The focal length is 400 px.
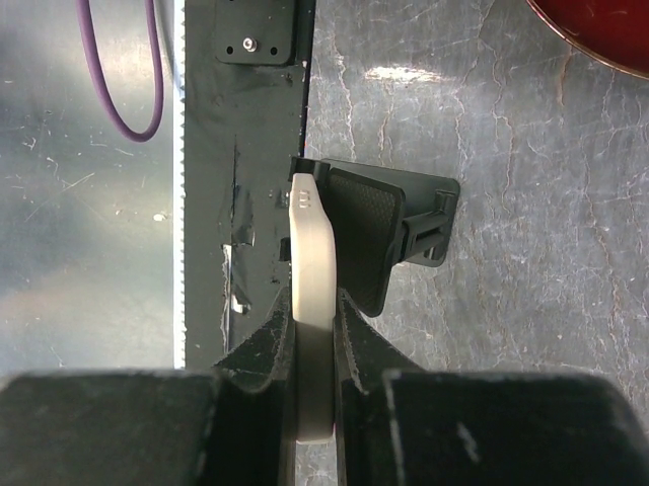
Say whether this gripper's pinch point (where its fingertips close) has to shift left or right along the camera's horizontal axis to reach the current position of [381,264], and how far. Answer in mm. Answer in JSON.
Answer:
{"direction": "right", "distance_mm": 30}

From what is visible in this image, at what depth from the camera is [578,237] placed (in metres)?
0.280

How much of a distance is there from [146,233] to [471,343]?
0.324 metres

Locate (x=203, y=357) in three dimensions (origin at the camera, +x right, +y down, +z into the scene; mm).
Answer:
(-124, 119, 412)

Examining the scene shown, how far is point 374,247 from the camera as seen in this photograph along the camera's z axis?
0.194 m

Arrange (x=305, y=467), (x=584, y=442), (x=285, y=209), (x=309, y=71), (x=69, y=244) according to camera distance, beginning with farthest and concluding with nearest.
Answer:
(x=69, y=244) → (x=305, y=467) → (x=285, y=209) → (x=309, y=71) → (x=584, y=442)

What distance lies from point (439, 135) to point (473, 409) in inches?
11.43

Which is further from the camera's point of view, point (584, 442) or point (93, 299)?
point (93, 299)

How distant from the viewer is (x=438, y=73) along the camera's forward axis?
288 millimetres

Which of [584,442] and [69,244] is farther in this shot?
[69,244]

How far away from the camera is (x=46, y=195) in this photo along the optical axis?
0.437 m

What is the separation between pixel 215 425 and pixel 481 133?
0.965 feet

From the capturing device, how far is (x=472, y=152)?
0.955 ft

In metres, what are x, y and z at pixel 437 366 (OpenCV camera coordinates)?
(0.097, 0.103, 0.334)

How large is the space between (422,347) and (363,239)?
17.6cm

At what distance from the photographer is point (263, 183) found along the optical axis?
1.146 feet

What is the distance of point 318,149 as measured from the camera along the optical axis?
0.329m

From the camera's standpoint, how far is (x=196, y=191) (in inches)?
14.66

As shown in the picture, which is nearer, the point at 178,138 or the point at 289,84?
the point at 289,84

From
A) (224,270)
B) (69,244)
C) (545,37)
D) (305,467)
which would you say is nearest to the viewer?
(545,37)

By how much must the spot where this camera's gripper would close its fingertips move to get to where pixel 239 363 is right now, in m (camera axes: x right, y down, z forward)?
(-0.015, 0.004, -0.067)

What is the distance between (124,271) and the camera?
0.423 m

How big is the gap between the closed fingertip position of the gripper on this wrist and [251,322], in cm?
25.0

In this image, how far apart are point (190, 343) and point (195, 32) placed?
0.299 m

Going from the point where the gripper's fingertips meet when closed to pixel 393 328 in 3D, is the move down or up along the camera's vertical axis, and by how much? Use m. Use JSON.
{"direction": "down", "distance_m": 0.052}

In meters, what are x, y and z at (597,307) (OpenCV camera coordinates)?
(0.199, 0.046, 0.285)

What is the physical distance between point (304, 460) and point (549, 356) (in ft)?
0.833
